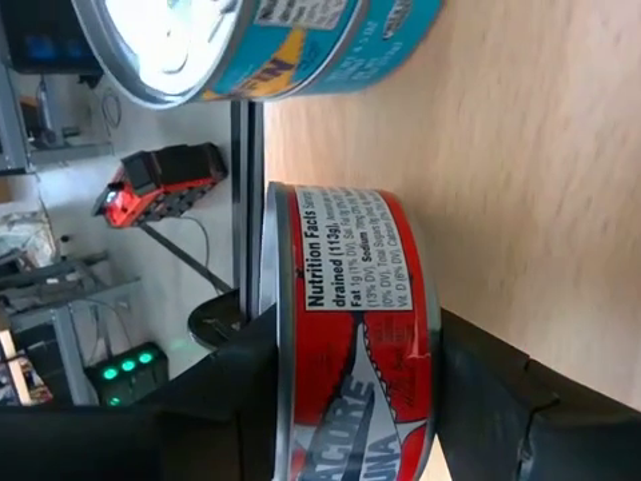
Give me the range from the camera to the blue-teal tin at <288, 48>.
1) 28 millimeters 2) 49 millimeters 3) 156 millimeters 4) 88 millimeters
4)
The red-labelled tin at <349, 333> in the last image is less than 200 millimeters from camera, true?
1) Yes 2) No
1)
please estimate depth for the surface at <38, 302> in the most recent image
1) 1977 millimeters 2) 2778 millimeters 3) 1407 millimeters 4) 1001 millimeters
2)
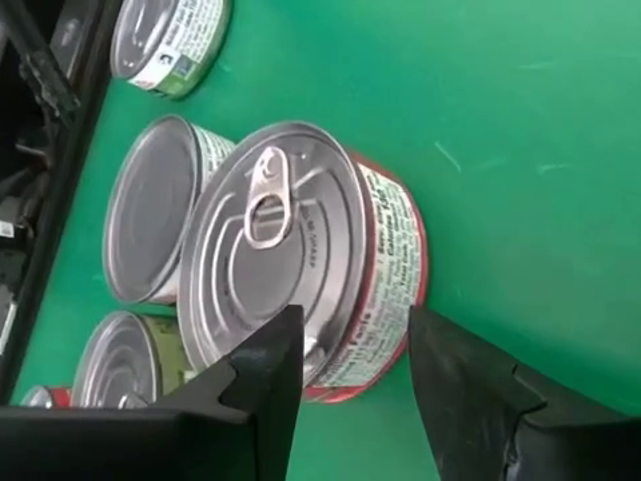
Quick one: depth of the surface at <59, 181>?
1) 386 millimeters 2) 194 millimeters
1)
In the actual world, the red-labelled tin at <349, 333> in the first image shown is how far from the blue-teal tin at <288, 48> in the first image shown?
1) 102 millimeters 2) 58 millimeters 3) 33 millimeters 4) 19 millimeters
2)
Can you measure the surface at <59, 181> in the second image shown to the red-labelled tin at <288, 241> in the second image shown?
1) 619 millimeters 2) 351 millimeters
2)
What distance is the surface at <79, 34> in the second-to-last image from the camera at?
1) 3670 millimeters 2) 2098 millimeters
2)
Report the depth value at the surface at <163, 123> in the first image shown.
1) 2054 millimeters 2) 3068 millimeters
1)
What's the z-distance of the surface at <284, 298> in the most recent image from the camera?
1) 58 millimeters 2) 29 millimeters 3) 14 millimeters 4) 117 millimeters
4)
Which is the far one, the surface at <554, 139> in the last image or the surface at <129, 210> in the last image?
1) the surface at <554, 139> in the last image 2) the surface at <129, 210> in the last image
2)
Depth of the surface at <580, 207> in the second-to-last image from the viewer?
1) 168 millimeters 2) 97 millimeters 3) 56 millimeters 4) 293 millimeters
2)
